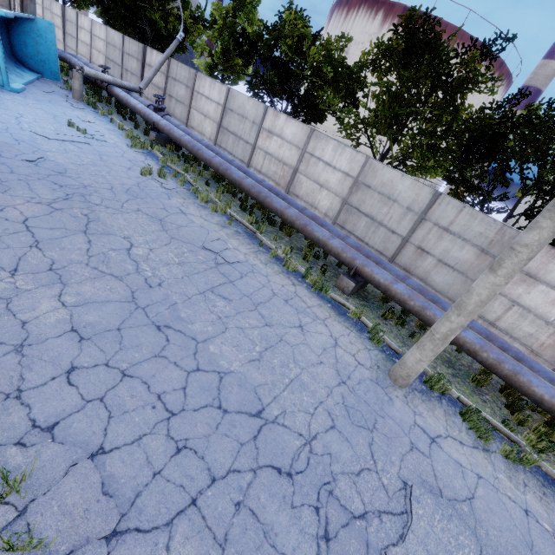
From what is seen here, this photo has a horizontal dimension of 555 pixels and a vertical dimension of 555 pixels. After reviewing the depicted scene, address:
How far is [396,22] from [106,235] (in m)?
84.2

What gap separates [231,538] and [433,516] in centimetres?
307

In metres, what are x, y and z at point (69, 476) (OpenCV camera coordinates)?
(-2.26, 2.17, 3.02)

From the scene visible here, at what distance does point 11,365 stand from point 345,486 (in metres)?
4.95

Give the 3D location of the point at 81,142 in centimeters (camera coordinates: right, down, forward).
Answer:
(-758, -520, 1070)

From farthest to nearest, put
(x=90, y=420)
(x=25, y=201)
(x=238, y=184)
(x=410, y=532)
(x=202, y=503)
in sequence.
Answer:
(x=238, y=184)
(x=25, y=201)
(x=410, y=532)
(x=90, y=420)
(x=202, y=503)

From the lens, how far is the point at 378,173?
10.4m

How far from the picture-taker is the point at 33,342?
4.04 m

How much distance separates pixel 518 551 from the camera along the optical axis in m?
4.30

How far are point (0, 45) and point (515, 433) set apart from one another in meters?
22.1

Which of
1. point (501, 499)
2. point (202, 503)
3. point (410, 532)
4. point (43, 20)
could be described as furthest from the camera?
point (43, 20)

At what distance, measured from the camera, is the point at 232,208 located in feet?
36.9

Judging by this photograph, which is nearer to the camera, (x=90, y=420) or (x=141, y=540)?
(x=141, y=540)

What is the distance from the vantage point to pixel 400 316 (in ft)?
28.4

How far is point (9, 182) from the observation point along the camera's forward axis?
694cm

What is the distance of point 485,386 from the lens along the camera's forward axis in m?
7.50

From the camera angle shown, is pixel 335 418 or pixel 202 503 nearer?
pixel 202 503

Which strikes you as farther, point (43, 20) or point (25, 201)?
point (43, 20)

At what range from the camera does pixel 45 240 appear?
5793 millimetres

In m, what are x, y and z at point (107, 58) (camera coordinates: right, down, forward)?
(-12.86, -16.61, 21.05)

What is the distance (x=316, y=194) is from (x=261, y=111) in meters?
5.06

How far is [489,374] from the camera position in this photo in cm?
810

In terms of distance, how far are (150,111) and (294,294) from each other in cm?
1294
